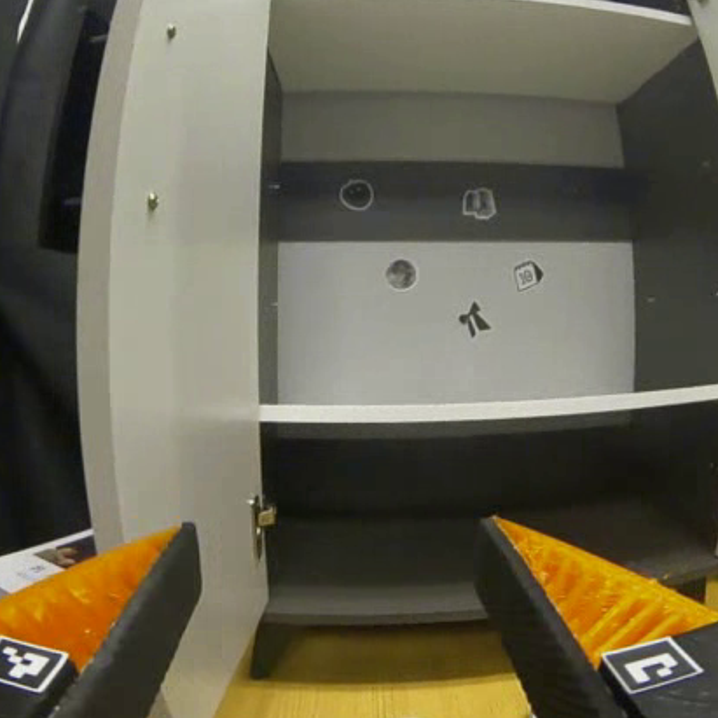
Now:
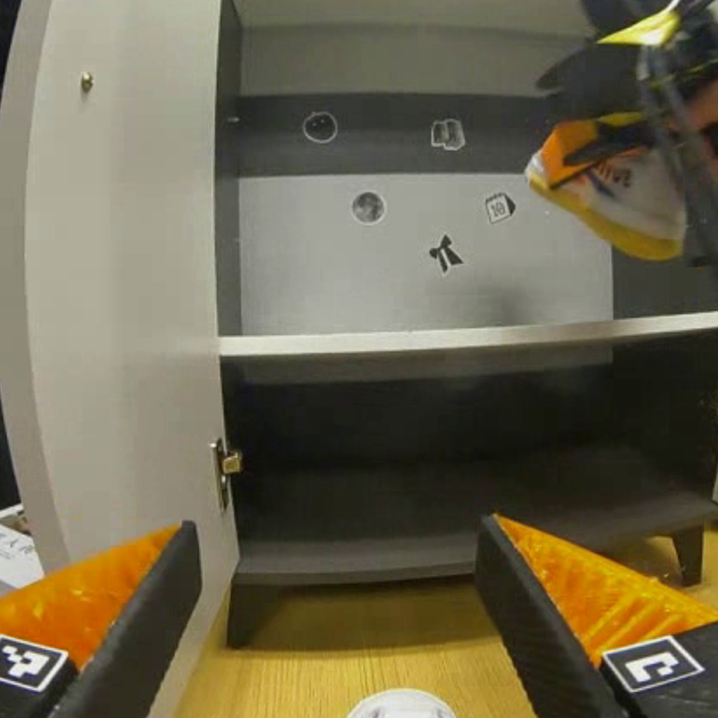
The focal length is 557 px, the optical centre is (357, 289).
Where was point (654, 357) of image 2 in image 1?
[669, 425]
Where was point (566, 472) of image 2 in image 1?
[580, 528]
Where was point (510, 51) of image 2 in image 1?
[540, 119]
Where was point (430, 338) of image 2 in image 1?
[457, 408]
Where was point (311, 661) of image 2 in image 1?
[328, 692]
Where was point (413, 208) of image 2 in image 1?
[444, 275]
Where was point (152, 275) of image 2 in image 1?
[205, 360]
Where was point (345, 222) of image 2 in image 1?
[378, 289]
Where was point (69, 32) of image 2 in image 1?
[135, 161]
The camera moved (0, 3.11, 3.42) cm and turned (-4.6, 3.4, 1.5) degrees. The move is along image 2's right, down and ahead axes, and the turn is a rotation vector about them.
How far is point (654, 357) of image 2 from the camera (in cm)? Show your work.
In image 1: (669, 425)
Lens distortion: too large to triangulate
Depth ≈ 55.0 cm
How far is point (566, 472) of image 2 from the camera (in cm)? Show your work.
In image 1: (580, 528)
Lens distortion: too large to triangulate
Depth ≈ 52.9 cm
